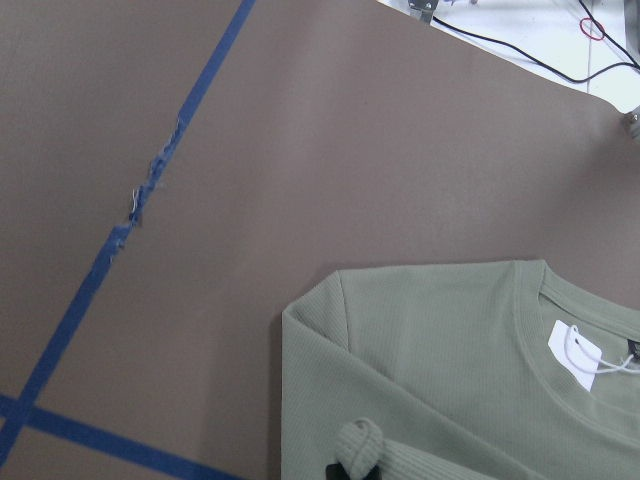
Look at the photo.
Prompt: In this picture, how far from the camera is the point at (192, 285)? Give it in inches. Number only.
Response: 11.4

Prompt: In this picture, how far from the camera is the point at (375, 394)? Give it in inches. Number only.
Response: 11.5

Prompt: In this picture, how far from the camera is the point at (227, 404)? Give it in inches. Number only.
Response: 10.6

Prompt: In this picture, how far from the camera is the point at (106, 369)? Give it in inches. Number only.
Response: 10.3

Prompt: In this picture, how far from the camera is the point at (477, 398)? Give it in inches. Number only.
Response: 12.0

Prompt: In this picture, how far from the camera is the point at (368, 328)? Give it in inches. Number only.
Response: 12.1

